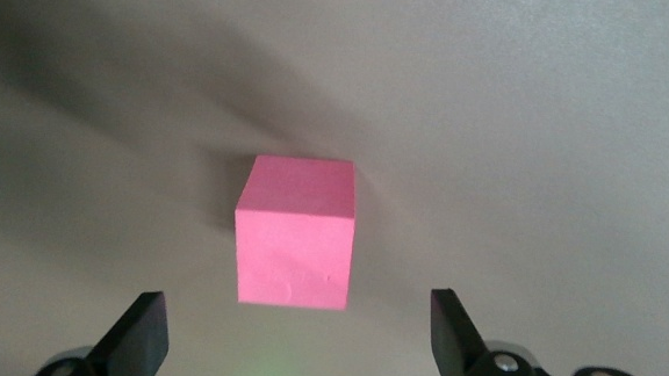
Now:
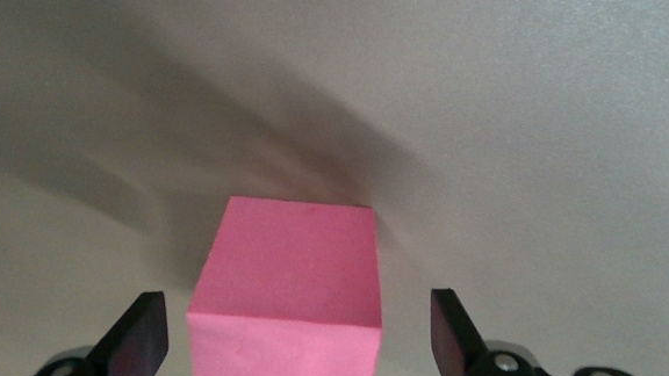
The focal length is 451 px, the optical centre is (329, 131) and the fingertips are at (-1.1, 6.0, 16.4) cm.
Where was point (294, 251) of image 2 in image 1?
[302, 182]
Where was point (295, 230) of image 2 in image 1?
[301, 173]
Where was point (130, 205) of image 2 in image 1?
[186, 162]
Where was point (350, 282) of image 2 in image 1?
[336, 197]
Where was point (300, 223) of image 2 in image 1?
[305, 169]
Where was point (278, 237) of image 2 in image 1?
[290, 176]
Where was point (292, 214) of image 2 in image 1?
[299, 164]
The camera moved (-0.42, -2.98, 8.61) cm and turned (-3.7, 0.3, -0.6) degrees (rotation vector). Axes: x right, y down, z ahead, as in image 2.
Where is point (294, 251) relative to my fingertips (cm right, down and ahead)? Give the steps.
Match in image 1: (302, 182)
Lens distortion: small
Without the rotation = (302, 182) rotated by (3.7, -0.3, 0.6) degrees = (299, 152)
Disparity in y = 152 - 251 = -99 px
Pixels from centre = 152 - 131 = 21 px
Depth = (focal length * move down - pixels from centre * move ahead) / disparity = (451 * (-2.98) - 21 * 8.61) / (-99) = (-1343.98 - 180.81) / (-99) = -1524.79 / (-99) = 15.4 cm
Right of the camera = (x - centre x) * depth / focal length = (294 - 329) * 15.4 / 451 = -1.2 cm
Down from the camera = (y - centre y) * depth / focal length = (251 - 131) * 15.4 / 451 = 4.1 cm
From the fingertips = (right, down, depth) - fingertips = (-1.2, 4.1, 15.4) - (-1.1, 6.0, 16.4) = (-0.1, -1.9, -1.0) cm
Would the fingertips close on that exact spot? no
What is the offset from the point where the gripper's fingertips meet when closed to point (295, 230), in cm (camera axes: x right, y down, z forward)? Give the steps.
Match in image 1: (301, 173)
Lens distortion: small
Without the rotation = (301, 173) rotated by (3.7, -0.3, 0.6) degrees = (298, 143)
Disparity in y = 143 - 230 = -87 px
Pixels from centre = 143 - 131 = 12 px
Depth = (focal length * move down - pixels from centre * move ahead) / disparity = (451 * (-2.98) - 12 * 8.61) / (-87) = (-1343.98 - 103.32) / (-87) = -1447.3 / (-87) = 16.6 cm
Right of the camera = (x - centre x) * depth / focal length = (295 - 329) * 16.6 / 451 = -1.3 cm
Down from the camera = (y - centre y) * depth / focal length = (230 - 131) * 16.6 / 451 = 3.6 cm
From the fingertips = (right, down, depth) - fingertips = (-1.3, 3.6, 16.6) - (-1.1, 6.0, 16.4) = (-0.2, -2.4, 0.2) cm
Would the fingertips close on that exact spot? no
